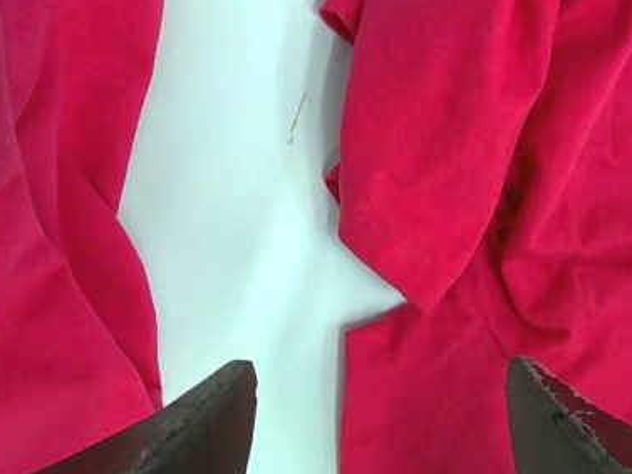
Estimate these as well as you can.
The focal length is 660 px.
the red cloth located at (624, 121) horizontal offset from tool tip (millimeters; count right as positive) = 146
depth reading for the red cloth located at (624, 121) (millimeters) = 392
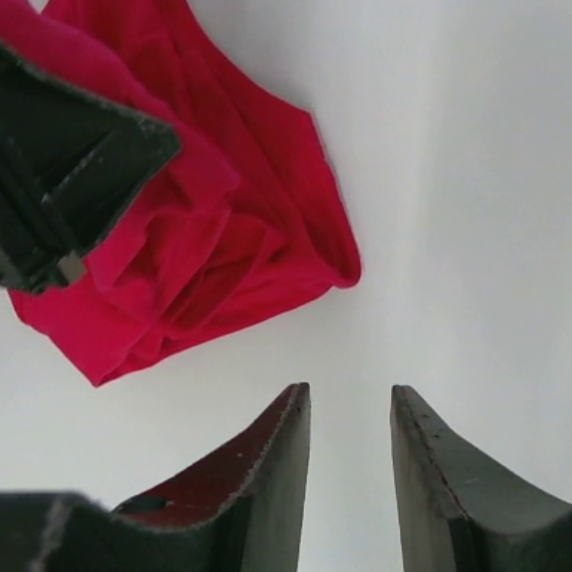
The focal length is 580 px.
the cloth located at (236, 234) horizontal offset from tool tip (millimeters; use signs: + is right) = -71
depth reading for the cloth (millimeters) = 359
